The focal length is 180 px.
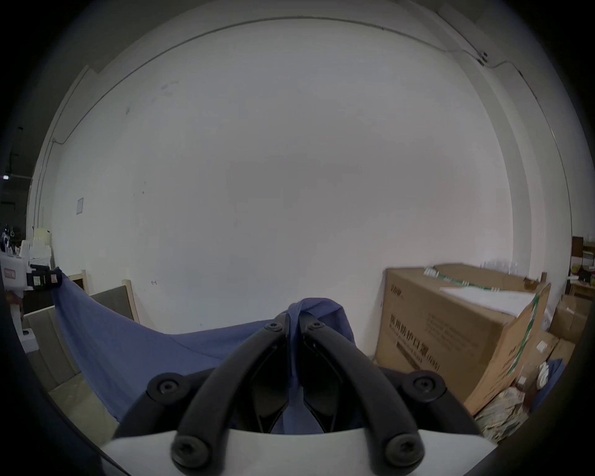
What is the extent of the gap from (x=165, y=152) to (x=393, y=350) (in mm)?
1557

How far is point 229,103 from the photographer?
29.51 inches

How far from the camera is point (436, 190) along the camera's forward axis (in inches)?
27.53

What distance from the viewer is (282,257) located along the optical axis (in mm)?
760

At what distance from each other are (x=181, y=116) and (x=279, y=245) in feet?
3.365

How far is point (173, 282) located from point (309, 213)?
0.804m

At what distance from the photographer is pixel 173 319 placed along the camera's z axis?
2.619 feet

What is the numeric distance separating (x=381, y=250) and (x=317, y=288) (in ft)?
1.097

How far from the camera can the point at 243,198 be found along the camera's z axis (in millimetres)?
759

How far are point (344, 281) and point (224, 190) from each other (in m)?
0.694

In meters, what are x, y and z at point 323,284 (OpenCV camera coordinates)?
(0.117, 0.205, 0.757)

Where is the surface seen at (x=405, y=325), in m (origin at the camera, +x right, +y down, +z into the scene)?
(0.402, 0.322, 0.525)

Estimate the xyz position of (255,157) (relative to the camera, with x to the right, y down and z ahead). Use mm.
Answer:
(-196, -379, 751)

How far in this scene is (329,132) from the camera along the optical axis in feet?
2.399

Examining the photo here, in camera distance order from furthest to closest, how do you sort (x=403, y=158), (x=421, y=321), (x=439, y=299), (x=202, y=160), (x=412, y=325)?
(x=202, y=160) > (x=403, y=158) > (x=412, y=325) > (x=421, y=321) > (x=439, y=299)

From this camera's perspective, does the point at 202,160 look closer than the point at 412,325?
No

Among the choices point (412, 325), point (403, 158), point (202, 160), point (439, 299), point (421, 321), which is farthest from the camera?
point (202, 160)

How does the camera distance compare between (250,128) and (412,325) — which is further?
(250,128)

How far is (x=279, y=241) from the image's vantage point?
0.759 meters

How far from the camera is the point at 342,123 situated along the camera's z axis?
28.54 inches

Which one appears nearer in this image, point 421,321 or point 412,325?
point 421,321

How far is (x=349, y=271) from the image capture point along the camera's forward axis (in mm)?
750

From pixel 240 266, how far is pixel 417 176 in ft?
3.141
